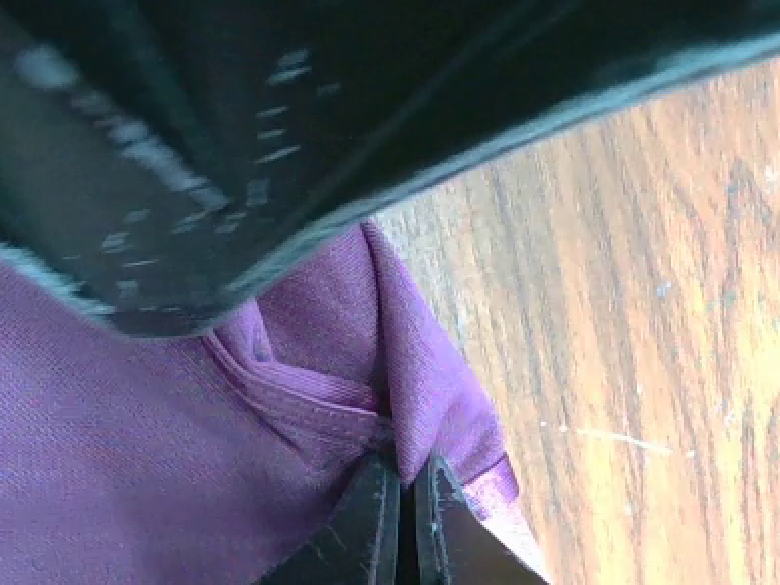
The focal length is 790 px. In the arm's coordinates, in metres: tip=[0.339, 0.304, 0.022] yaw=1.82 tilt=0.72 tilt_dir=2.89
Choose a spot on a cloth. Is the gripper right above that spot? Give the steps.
Cloth: at (63, 459)
Where the gripper would land: (392, 456)
Offset right in the picture ≈ -0.060 m
Offset up in the picture ≈ 0.009 m
Picture right, in the arm's axes = (cos(yaw), sin(yaw)) = (cos(1.82), sin(1.82)) = (-0.247, 0.969)
Picture up, in the arm's axes = (-sin(yaw), cos(yaw)) = (-0.969, -0.247)
Move = offset right × picture right + offset up × picture up = -0.060 × (-0.247, 0.969) + 0.009 × (-0.969, -0.247) = (0.006, -0.060) m
Goal = tip + move = (0.339, 0.304) + (0.006, -0.060) = (0.345, 0.244) m
Length of the move = √(0.006² + (-0.060)²) = 0.060 m
Lined up (within 0.02 m)? 0.060 ≥ 0.02, so no
